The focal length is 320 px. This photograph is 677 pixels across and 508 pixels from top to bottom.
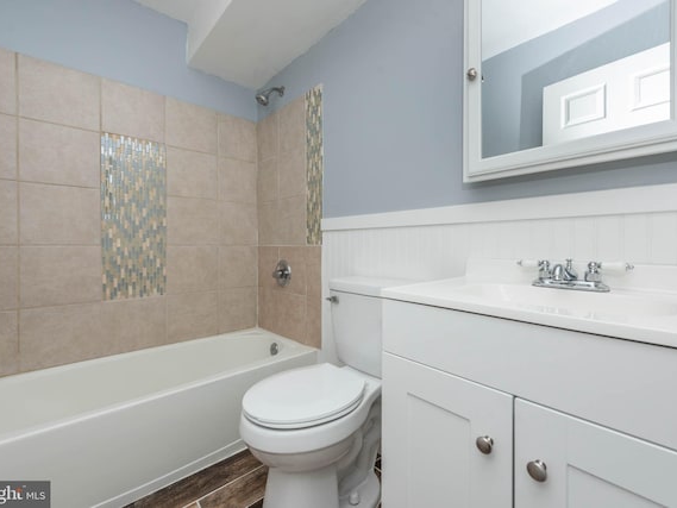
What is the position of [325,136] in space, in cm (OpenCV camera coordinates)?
(-7, -65, 176)

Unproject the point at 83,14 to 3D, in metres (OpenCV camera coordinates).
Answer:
(-1.26, -1.19, 1.61)

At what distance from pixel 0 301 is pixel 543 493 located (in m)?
2.10

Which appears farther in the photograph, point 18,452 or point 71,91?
point 71,91

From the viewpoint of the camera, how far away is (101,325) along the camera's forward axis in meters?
1.70

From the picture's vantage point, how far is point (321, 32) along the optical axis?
1.73m

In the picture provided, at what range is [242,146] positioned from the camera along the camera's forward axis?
7.22ft

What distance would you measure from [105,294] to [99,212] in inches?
17.0

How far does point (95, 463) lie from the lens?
114cm

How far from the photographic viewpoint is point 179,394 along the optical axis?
1.32m

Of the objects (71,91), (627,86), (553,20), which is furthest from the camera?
(71,91)

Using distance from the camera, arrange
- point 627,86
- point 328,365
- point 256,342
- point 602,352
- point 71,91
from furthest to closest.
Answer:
point 256,342 → point 71,91 → point 328,365 → point 627,86 → point 602,352

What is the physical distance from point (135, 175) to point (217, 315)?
3.14ft

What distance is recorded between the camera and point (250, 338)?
82.2 inches

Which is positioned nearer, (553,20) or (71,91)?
(553,20)

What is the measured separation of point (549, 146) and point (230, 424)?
1671 mm

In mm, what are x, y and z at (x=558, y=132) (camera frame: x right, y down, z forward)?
(646, -355, 902)

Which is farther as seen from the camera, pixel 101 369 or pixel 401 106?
pixel 101 369

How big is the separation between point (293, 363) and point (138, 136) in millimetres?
1522

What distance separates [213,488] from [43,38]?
2158mm

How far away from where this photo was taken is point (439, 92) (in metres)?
1.22

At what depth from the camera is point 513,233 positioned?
40.2 inches

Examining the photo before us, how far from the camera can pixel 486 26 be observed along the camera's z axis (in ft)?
3.47
